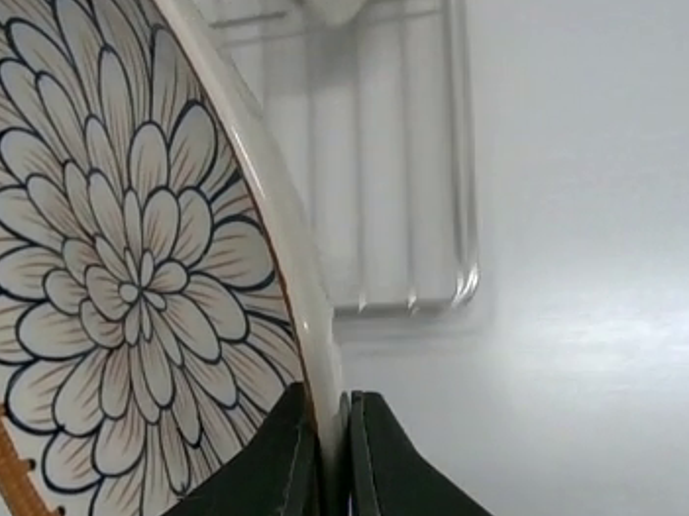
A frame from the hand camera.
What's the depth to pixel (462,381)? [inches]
17.8 inches
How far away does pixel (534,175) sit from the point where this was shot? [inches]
18.2 inches
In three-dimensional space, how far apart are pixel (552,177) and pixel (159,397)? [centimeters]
31.5 centimeters
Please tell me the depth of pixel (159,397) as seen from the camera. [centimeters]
21.2 centimeters
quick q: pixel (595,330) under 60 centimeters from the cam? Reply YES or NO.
YES
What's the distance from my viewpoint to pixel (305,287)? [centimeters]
12.1 centimeters
